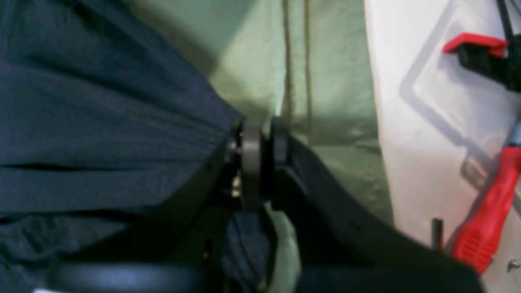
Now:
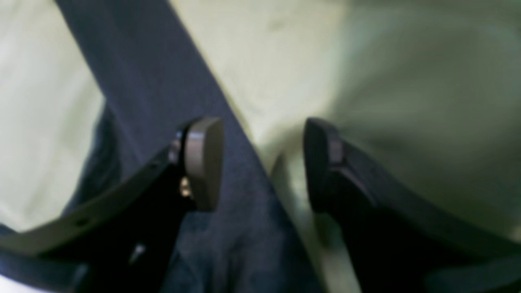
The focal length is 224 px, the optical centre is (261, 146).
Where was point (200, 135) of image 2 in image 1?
moved
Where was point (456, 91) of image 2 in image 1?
out of view
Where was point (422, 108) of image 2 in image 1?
out of view
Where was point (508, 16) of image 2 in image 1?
out of view
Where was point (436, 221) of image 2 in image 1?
on the gripper
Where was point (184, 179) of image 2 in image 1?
on the gripper
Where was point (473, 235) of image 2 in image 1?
on the gripper
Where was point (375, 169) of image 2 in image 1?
on the gripper
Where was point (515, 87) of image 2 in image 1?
out of view
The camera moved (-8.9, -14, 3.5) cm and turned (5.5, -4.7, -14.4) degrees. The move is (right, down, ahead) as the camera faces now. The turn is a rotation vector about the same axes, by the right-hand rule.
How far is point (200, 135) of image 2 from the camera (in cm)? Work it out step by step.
In image 1: it moved, so can't triangulate
Depth ≈ 8.2 cm
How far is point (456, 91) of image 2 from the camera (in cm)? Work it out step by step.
In image 1: out of view, so can't triangulate
Depth ≈ 14.1 cm
